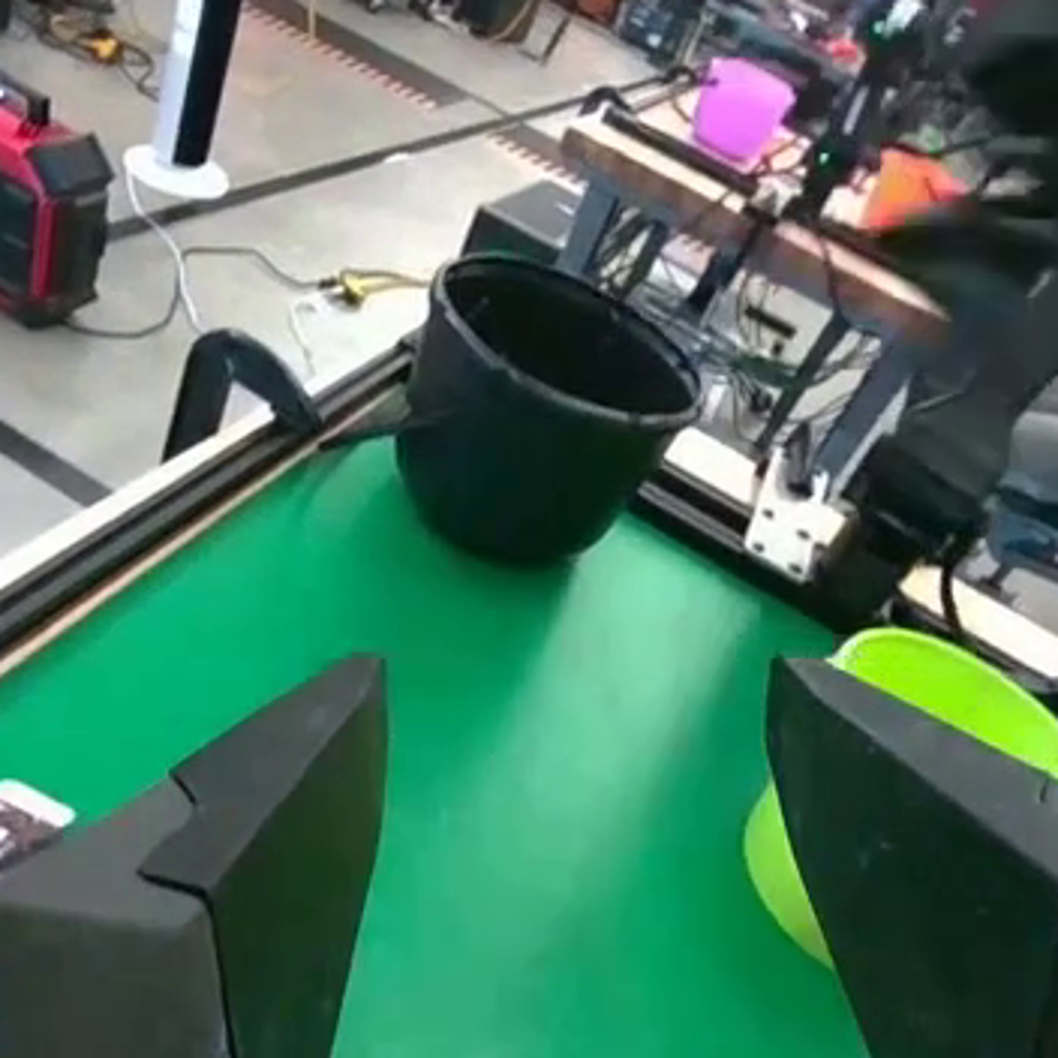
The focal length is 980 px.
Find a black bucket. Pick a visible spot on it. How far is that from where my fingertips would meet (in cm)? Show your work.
Where the fingertips would meet: pixel (592, 704), depth ≈ 11.0 cm
Black bucket: pixel (542, 437), depth ≈ 53.1 cm
Ahead = object depth - fingertip depth = 53.1 - 11.0 = 42.1 cm
Right of the fingertips ≈ 1.2 cm
Down from the fingertips ≈ -7.2 cm
Distance = sqrt(ahead^2 + right^2 + down^2) = sqrt(42.1^2 + 1.2^2 + (-7.2)^2) = 42.7 cm
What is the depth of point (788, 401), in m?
2.719
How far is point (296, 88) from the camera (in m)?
3.875
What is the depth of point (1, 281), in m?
1.987
